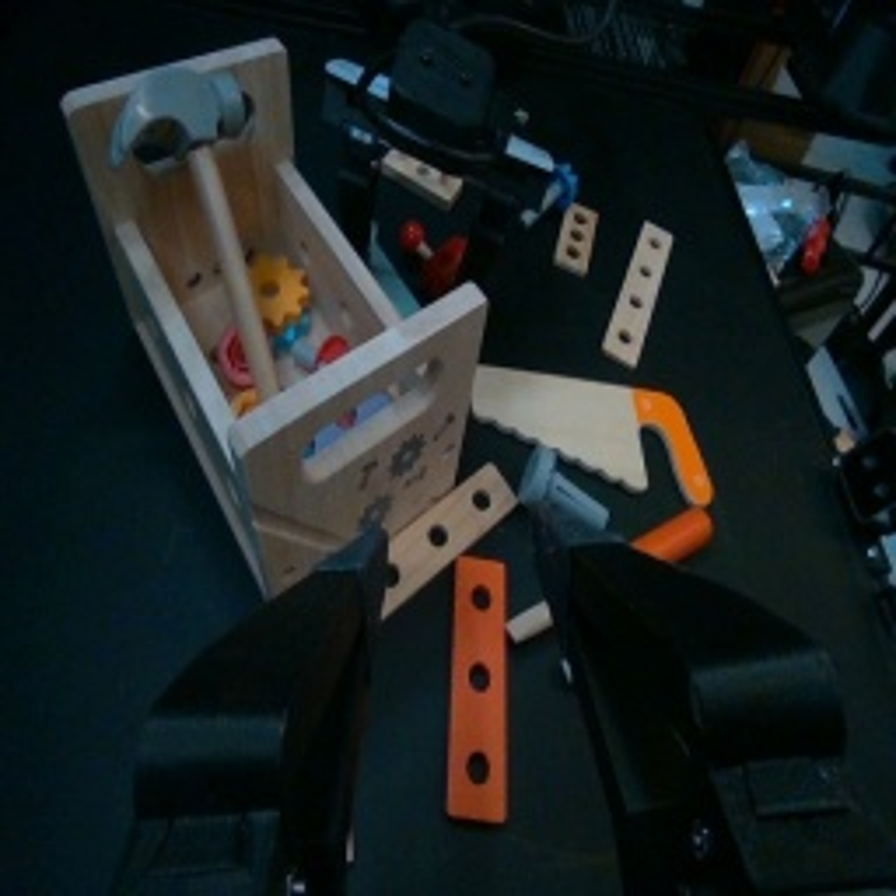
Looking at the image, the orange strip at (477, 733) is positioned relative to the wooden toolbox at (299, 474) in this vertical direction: down.
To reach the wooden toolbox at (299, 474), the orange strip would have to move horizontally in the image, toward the left.
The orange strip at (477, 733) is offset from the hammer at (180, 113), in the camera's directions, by 6.0 inches to the right, 9.5 inches down and 0.4 inches forward.
